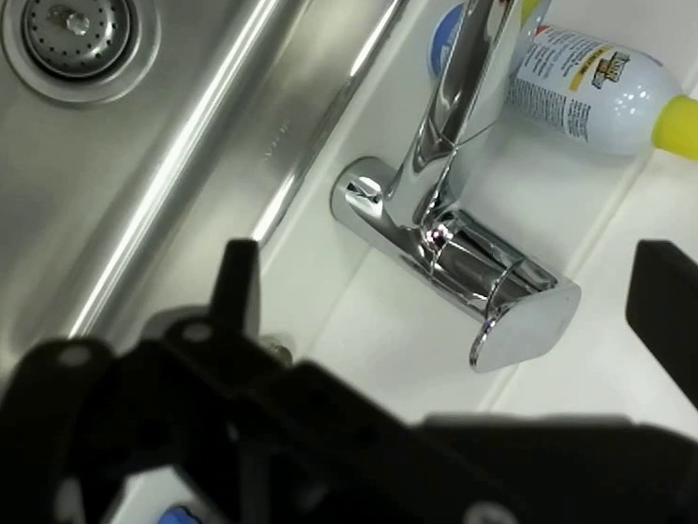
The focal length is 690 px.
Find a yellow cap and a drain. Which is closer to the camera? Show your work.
Yellow cap: pixel (693, 124), depth ≈ 39.7 cm
Drain: pixel (81, 19), depth ≈ 52.2 cm
Depths: 39.7 < 52.2
Closer to the camera: yellow cap
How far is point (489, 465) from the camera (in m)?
0.088
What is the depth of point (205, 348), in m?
0.111
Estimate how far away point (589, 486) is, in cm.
8.4
